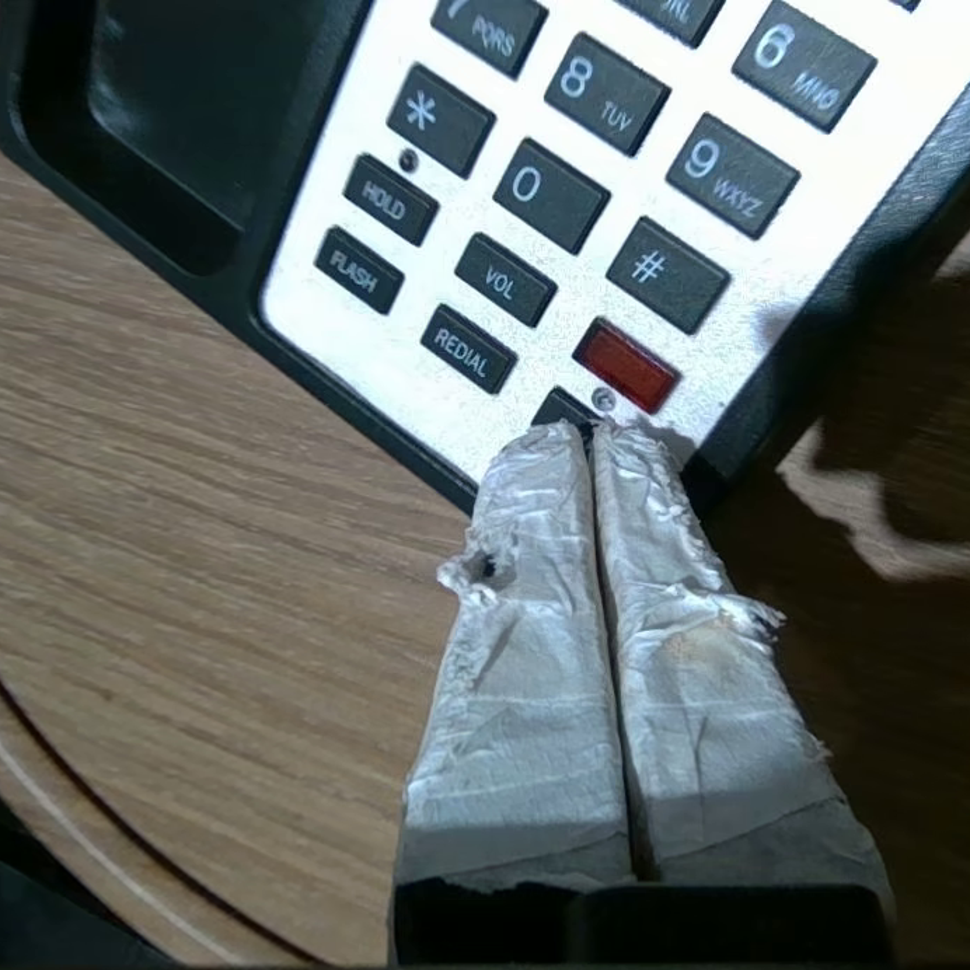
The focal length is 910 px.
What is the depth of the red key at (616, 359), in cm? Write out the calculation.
True span ≈ 1.4 cm
Edge pixels: (584, 336), (667, 396)
Span in pixels = sqrt((667 - 584)^2 + (396 - 336)^2) = 102 px
Distance = focal length * true span / span in pixels = 910 * 1.4 / 102 = 12.5 cm
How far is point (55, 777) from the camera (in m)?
0.228
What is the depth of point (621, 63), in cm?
10.7
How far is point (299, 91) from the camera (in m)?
0.127
